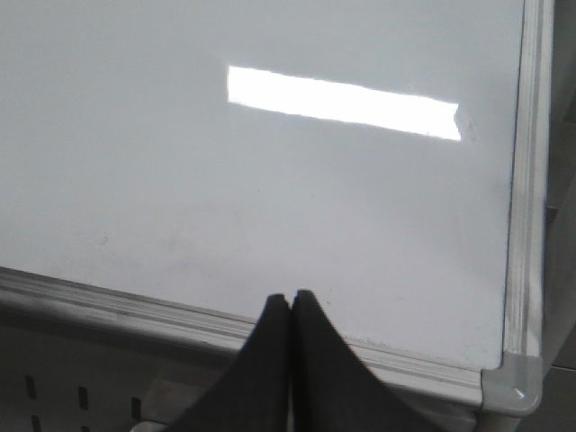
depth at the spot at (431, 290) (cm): 24.5
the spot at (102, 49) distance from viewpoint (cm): 27.2
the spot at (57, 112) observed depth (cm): 26.2
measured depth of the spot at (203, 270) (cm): 24.5
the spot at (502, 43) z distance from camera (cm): 28.3
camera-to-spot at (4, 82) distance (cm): 26.6
